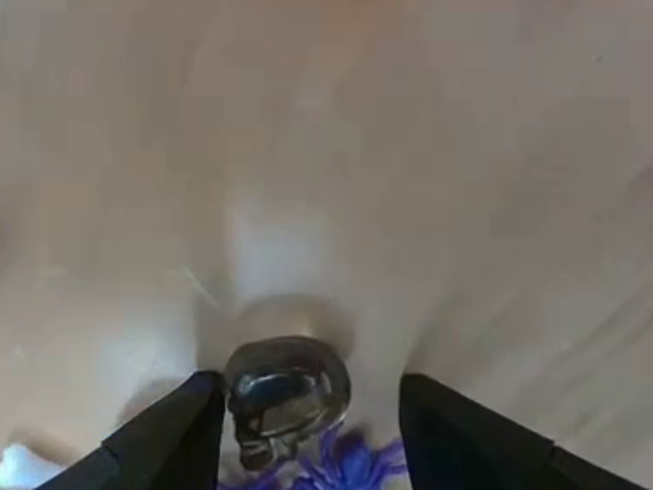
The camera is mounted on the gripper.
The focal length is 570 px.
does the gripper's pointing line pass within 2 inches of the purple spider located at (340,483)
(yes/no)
yes
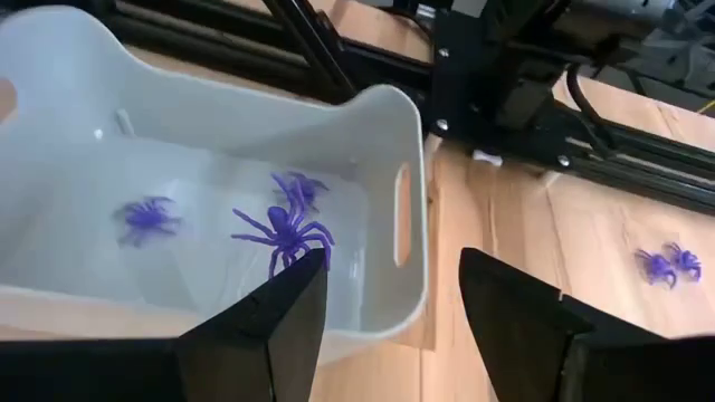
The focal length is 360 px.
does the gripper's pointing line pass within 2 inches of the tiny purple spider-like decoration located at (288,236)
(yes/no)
no
